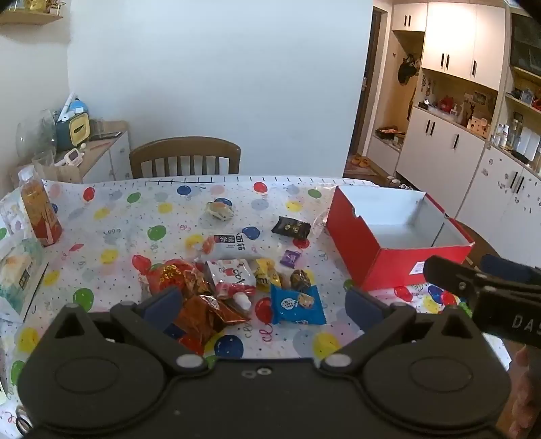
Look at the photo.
**Question:** When you look at this picture and think about how far things are from the camera, which would you say is nearer, the spot at (453,176) or the spot at (259,187)?
**Answer:** spot at (259,187)

**Question:** What's the range from the camera to the spot at (341,104)? Report lengths in cm. Just the number.
**Answer:** 128

**Question:** camera to the spot at (365,113) longer than camera to the spot at (204,317)? (Y/N)
**Answer:** Y

**Question:** Is the spot at (216,60) nearer to the point the photo was taken from than the spot at (357,166)? (Y/N)
**Answer:** Y

**Question:** Tell me how far it is between the spot at (341,104) and the spot at (453,176). Report lengths in cm. Just the number.
**Answer:** 136

